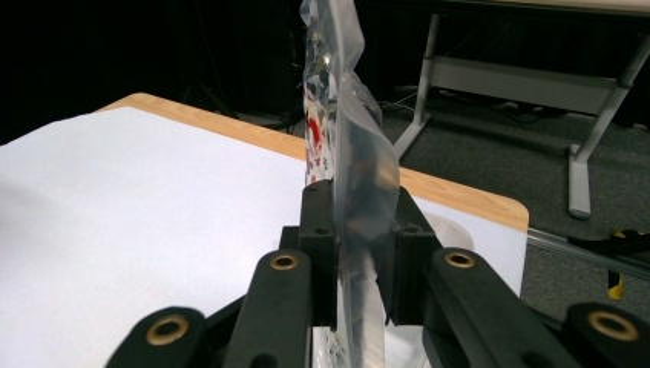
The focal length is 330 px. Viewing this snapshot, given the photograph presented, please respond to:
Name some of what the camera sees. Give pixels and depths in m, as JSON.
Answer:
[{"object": "bag", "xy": [348, 154], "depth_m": 0.080}]

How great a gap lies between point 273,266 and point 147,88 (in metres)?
1.631

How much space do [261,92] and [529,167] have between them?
1.361m

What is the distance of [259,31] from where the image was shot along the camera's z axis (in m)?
1.562

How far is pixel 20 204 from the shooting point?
1.434 ft

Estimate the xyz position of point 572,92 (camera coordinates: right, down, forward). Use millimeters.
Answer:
(1042, -382, 1389)

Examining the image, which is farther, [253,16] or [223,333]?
[253,16]

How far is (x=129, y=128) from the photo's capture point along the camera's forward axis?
586mm

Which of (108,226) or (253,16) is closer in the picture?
(108,226)

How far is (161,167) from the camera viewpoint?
49.4cm

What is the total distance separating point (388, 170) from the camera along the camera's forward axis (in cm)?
8.0

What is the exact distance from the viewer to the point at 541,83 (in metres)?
1.418

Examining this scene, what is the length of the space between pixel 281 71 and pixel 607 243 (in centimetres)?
151.8

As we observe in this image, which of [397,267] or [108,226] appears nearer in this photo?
[397,267]

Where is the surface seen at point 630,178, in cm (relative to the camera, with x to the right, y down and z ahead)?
(134.2, -2.2, 144.9)

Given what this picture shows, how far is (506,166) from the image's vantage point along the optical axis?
1524mm

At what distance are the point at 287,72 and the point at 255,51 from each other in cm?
18.4

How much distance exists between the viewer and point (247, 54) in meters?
1.640
